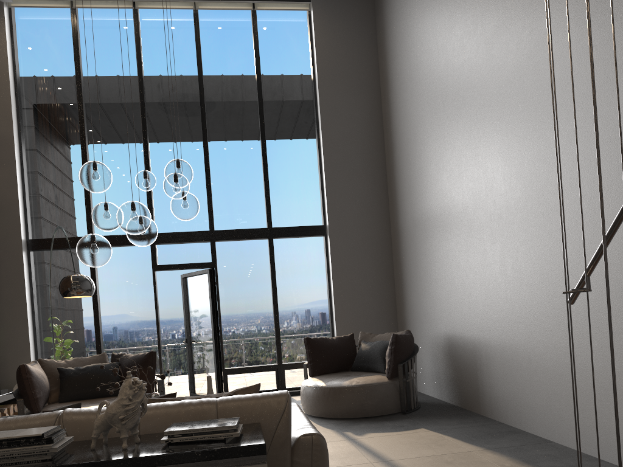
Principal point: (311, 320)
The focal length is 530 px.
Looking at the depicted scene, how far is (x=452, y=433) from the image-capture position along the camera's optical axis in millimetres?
4775

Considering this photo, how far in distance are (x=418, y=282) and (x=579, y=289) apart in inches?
196

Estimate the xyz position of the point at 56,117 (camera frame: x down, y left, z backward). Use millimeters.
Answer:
(-2904, 3650, -7633)

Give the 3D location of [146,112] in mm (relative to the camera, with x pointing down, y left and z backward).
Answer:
(-3046, 2418, -7795)

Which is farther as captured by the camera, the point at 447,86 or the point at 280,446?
the point at 447,86

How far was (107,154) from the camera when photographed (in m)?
7.73

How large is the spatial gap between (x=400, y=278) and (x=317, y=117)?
2764mm

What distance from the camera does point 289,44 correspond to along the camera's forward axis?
26.7ft

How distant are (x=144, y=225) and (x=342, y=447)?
7.93 feet

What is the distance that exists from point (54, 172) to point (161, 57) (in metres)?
2.31

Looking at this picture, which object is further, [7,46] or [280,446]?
[7,46]

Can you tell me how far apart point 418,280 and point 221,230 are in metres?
2.97

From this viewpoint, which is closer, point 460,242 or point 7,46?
point 460,242

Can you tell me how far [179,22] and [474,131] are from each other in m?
5.14

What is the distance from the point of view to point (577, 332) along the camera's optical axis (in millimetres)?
3869

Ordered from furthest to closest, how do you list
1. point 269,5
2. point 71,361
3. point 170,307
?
1. point 170,307
2. point 269,5
3. point 71,361

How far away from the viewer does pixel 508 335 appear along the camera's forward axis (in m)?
4.83

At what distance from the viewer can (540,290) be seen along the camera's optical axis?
4.29 metres

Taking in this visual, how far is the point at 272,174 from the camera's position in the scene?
26.5ft

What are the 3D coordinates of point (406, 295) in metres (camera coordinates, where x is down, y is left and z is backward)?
(-0.36, -1.35, -7.59)

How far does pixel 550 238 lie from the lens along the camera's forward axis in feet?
13.4

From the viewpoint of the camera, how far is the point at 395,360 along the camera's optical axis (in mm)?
5855

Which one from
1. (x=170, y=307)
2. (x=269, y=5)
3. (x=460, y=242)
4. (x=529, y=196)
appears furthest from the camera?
(x=170, y=307)
